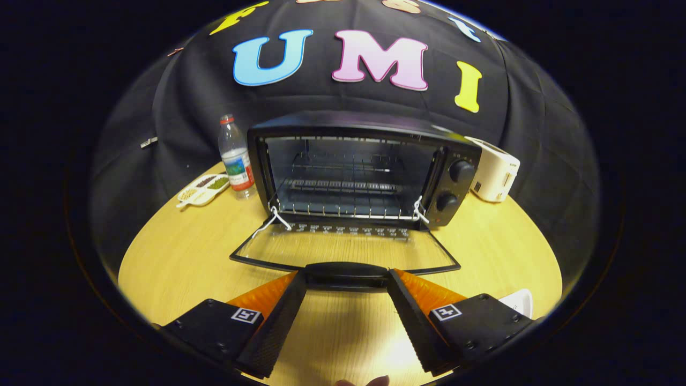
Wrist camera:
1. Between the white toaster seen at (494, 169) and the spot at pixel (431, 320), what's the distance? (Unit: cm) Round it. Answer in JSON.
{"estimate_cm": 51}
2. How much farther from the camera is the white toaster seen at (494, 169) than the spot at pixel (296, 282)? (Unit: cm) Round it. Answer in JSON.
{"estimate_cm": 24}
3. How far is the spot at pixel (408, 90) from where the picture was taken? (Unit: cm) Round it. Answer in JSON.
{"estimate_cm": 52}
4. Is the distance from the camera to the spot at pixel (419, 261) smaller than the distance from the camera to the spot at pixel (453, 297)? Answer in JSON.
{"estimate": false}
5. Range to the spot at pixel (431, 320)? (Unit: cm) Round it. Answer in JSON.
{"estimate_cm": 6}
